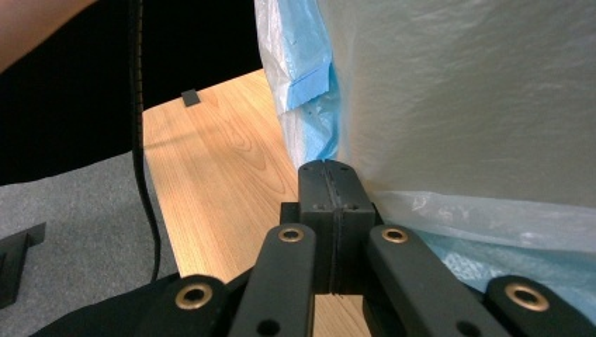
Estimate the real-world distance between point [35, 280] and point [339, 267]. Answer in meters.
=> 1.377 m
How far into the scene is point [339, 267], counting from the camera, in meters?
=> 0.082 m
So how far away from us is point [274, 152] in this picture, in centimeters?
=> 31.4 cm
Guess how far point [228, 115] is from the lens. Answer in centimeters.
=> 38.2 cm
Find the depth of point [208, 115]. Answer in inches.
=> 15.3 in
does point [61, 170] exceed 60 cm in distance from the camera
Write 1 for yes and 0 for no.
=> 1
